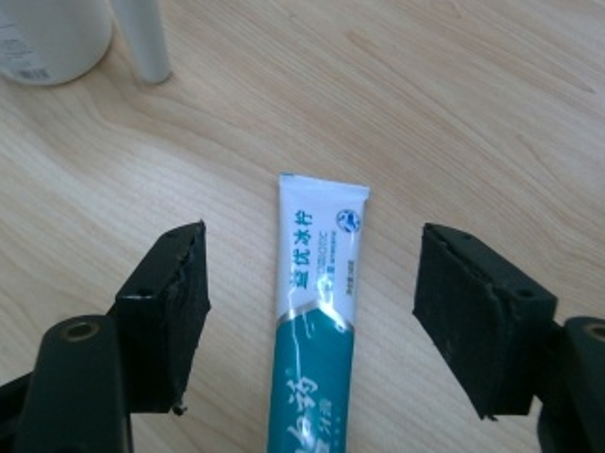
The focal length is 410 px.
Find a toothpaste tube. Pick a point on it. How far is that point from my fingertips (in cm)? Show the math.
Where the fingertips would meet: pixel (309, 250), depth ≈ 11.2 cm
Toothpaste tube: pixel (312, 312), depth ≈ 18.0 cm
Ahead = object depth - fingertip depth = 18.0 - 11.2 = 6.8 cm
Right of the fingertips ≈ 0.7 cm
Down from the fingertips ≈ 3.1 cm
Distance = √(ahead² + right² + down²) = √(6.8² + 0.7² + 3.1²) = 7.5 cm
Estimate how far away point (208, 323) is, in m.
0.193
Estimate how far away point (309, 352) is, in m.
0.172
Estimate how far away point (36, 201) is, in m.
0.206
